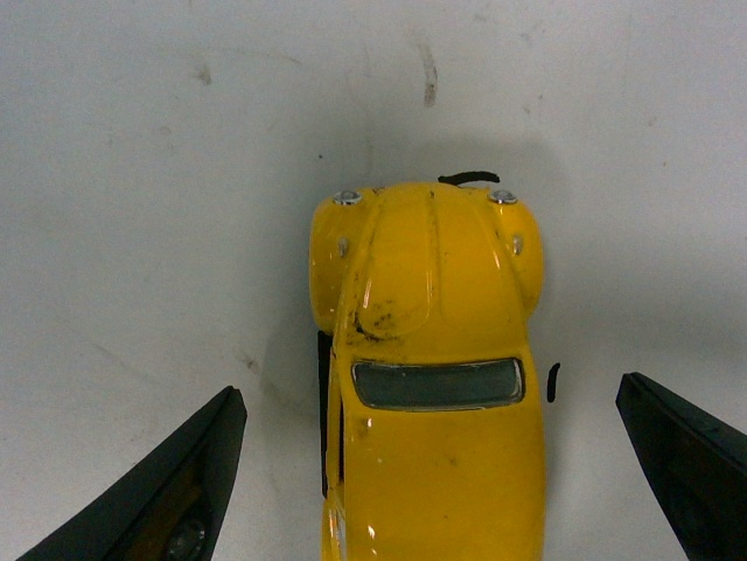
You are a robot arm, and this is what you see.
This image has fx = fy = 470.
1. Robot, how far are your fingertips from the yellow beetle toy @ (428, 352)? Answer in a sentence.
Right now, the yellow beetle toy @ (428, 352) is 2.0 cm from the gripper tips.
